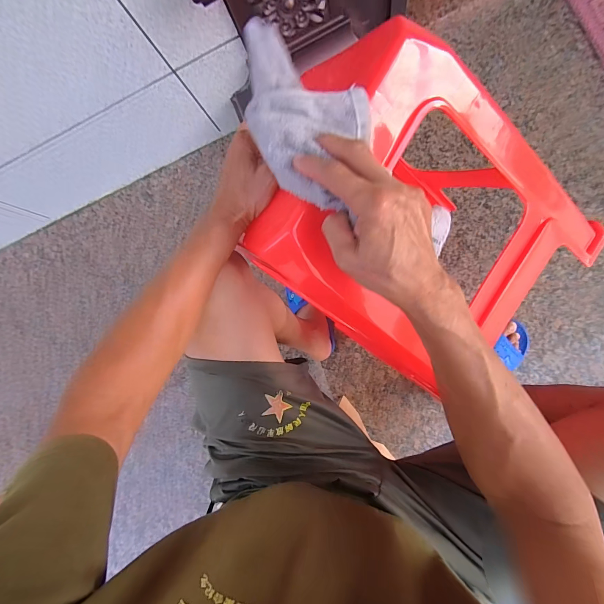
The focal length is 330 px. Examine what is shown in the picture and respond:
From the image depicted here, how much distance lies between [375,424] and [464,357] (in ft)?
2.049

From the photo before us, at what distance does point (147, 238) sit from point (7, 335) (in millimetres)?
553

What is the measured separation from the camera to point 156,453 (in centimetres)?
94.9

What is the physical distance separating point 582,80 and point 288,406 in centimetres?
99.8

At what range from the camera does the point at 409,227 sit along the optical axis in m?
0.272

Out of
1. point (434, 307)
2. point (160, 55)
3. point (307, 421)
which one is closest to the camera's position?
point (434, 307)

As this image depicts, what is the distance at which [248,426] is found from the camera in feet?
1.506

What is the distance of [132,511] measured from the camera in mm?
948

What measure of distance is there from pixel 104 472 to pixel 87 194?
1006mm

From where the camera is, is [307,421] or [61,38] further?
[61,38]

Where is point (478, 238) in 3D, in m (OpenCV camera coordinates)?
(0.441, -0.158, 0.807)

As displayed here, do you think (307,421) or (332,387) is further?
(332,387)

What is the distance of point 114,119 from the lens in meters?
0.791

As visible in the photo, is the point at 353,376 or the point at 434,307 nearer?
the point at 434,307

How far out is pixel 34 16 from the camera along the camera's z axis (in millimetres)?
554

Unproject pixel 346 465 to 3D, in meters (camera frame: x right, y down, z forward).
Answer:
(0.068, 0.246, 0.485)

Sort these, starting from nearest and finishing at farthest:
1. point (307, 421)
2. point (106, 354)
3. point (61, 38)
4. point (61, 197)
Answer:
point (106, 354) → point (307, 421) → point (61, 38) → point (61, 197)

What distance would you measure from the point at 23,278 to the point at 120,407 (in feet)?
3.485

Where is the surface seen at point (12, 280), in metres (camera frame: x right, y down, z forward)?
(-0.920, -0.065, 1.087)

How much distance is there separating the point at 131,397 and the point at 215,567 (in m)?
0.164

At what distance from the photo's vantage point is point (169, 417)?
3.121 feet

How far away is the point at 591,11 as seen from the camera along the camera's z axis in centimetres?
76.5

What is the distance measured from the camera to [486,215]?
806mm
